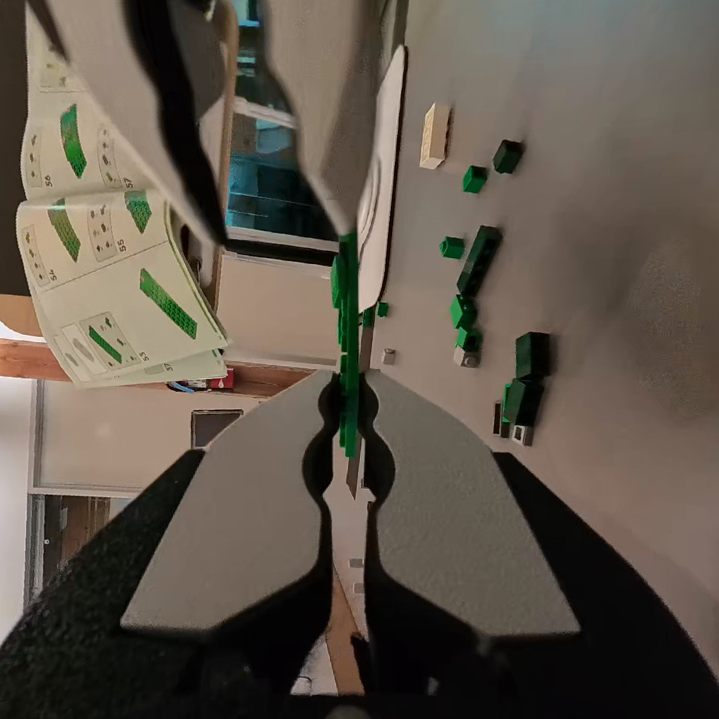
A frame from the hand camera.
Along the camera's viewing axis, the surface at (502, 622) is 6.2 centimeters out.
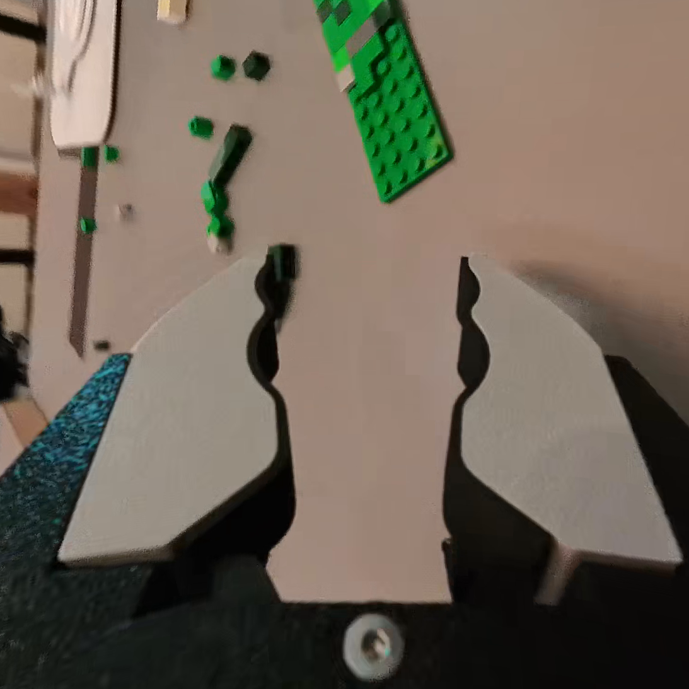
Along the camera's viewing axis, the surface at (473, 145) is 15.3 centimeters out.
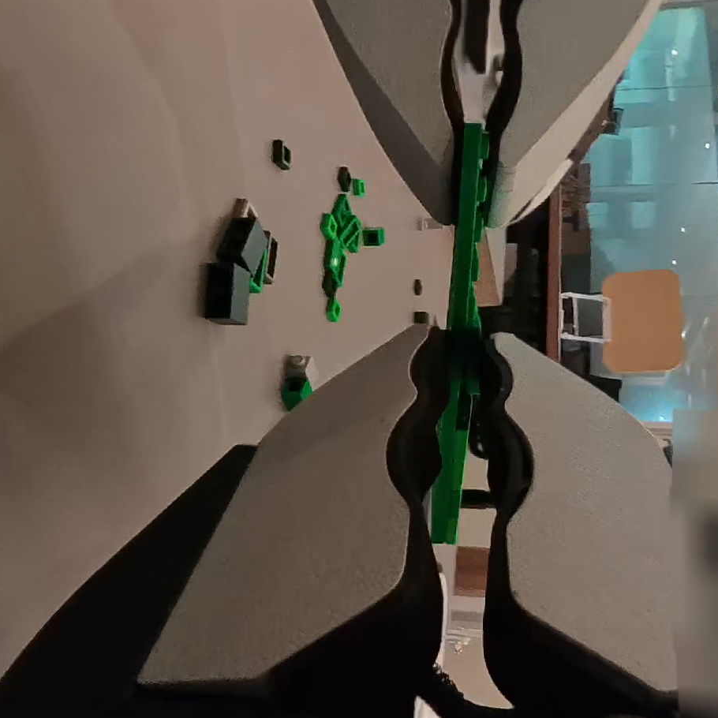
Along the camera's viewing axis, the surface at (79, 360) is 14.5 centimeters out.
